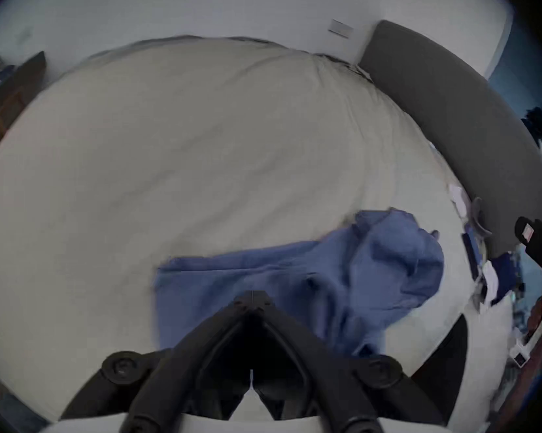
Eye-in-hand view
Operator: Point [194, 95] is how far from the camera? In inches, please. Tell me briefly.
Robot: Approximately 12.8 inches.
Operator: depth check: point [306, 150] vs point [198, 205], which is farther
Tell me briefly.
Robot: Point [306, 150], by depth.
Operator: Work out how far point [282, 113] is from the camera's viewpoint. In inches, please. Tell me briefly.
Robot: 14.1 inches, roughly.
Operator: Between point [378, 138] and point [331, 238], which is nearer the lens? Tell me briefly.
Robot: Point [331, 238].
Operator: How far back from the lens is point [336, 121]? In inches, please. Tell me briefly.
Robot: 16.0 inches from the camera.
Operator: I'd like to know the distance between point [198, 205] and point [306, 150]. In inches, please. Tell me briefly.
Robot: Best guess: 8.3 inches.
